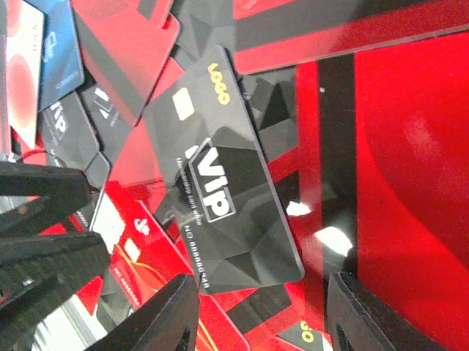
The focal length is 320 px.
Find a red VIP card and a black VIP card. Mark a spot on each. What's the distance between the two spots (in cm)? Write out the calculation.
Red VIP card: at (292, 32), depth ≈ 9.5 cm
Black VIP card: at (226, 205), depth ≈ 11.9 cm
Gap in the image plane ≈ 5.9 cm
Depth gap = 11.9 - 9.5 = 2.4 cm
Total distance = sqrt(gap in the image plane^2 + depth gap^2) = sqrt(5.9^2 + 2.4^2) = 6.4 cm
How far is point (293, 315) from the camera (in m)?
0.11
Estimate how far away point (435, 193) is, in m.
0.08
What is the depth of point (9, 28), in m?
0.21
